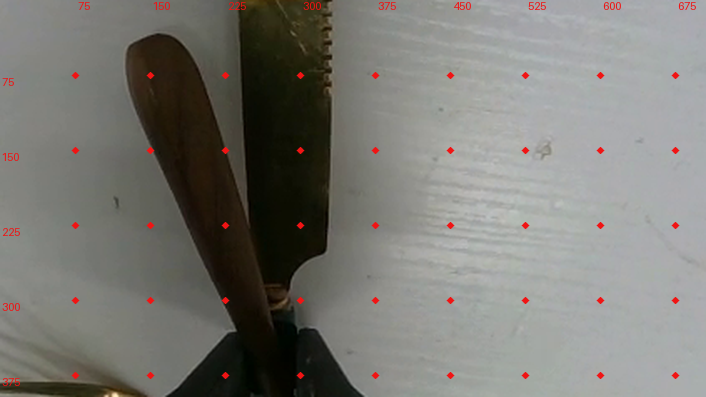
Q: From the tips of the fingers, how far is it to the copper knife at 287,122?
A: Around 5.3 centimetres.
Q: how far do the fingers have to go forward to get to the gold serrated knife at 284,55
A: Around 1.9 centimetres.
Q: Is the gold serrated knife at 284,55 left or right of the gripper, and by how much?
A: 0.3 centimetres right.
